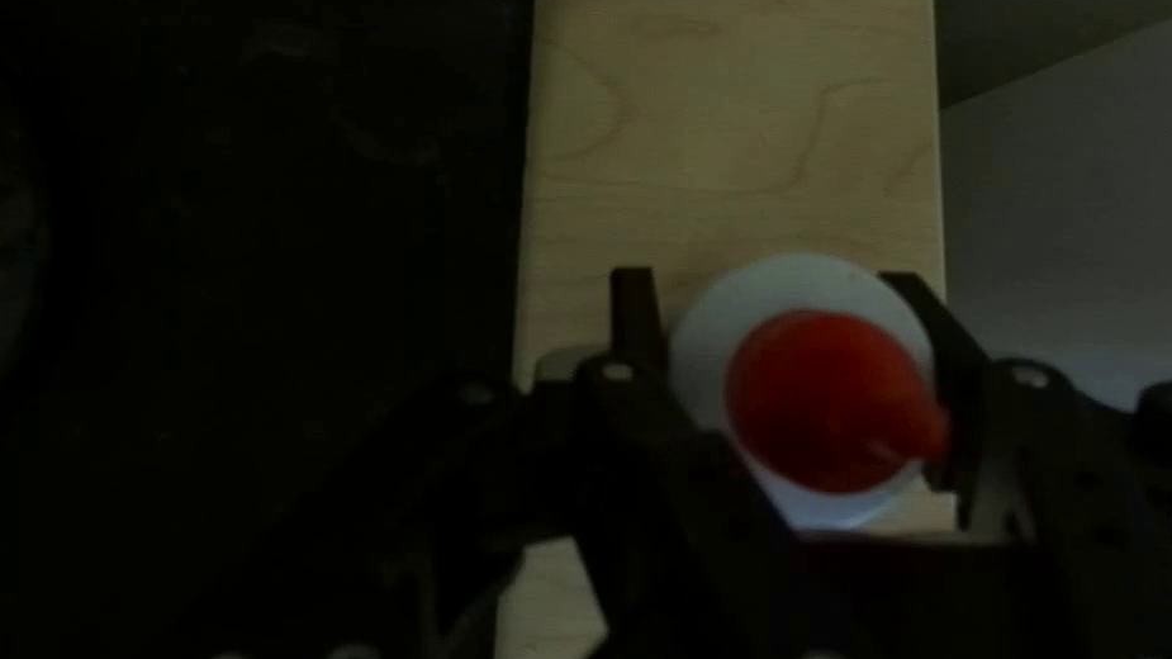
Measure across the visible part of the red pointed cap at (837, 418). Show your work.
Physical size ~ 2.5 cm
Edge pixels: (790, 313), (869, 489)
Apparent size = sqrt((869 - 790)**2 + (489 - 313)**2) = 193 px
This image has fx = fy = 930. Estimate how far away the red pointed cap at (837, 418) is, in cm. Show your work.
Distance = focal length * physical size / apparent size = 930 * 2.5 / 193 = 12.0 cm
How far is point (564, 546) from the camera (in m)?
0.225
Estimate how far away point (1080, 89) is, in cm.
67.6
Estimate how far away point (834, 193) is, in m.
0.245
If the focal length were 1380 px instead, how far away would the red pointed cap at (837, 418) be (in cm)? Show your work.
Distance = focal length * physical size / apparent size = 1380 * 2.5 / 193 = 17.9 cm
